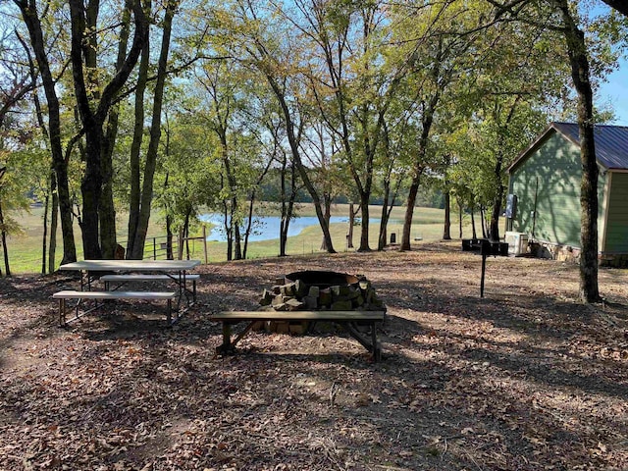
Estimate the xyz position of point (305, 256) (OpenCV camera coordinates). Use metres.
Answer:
(-0.31, 0.77, 16.23)

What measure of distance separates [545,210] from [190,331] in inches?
501

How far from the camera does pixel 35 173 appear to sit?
17.6 meters

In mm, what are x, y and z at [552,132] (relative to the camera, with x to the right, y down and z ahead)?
(7453, -3199, 13789)

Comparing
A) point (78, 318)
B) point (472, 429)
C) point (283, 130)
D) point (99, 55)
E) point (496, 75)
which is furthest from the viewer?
point (283, 130)

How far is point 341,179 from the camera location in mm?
19703

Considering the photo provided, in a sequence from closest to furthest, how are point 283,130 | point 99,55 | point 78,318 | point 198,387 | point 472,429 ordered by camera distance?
point 472,429 < point 198,387 < point 78,318 < point 99,55 < point 283,130

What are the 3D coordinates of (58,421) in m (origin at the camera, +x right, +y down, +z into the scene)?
(-1.93, 1.41, 3.35)

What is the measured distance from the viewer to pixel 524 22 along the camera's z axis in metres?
6.34

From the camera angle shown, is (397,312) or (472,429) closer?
(472,429)

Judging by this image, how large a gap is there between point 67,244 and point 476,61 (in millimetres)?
9142

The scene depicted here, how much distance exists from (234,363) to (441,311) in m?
3.41

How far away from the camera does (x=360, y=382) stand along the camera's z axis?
395cm

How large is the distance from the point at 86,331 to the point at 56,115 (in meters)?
5.94

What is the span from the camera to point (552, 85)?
24.3 ft

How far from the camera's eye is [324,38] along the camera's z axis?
16.3m

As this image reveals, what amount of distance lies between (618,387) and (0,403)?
5.31 metres

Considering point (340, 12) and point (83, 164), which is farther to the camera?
point (83, 164)

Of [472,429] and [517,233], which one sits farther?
[517,233]

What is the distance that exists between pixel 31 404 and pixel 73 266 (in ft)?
7.81

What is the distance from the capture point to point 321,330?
5418 millimetres

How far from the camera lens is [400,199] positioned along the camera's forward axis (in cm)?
3606

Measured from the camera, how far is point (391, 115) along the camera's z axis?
58.4 feet
